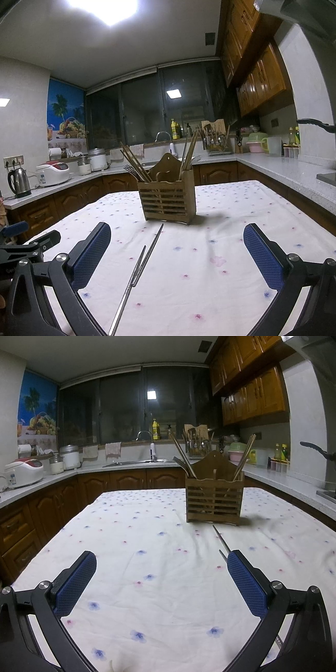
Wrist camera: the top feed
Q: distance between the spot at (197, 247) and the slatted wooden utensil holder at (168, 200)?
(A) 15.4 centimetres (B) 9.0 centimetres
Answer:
(A) 15.4 centimetres
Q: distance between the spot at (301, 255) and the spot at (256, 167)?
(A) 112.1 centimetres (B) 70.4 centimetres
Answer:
(B) 70.4 centimetres
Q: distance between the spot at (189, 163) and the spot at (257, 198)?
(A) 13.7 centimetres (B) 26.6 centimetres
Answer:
(B) 26.6 centimetres
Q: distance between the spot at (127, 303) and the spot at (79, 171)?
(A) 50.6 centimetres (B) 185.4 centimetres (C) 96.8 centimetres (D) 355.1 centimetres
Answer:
(B) 185.4 centimetres
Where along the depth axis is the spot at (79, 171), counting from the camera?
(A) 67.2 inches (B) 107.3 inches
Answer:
(A) 67.2 inches
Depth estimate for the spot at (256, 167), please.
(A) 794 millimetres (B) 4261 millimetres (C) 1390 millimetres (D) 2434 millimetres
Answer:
(A) 794 millimetres
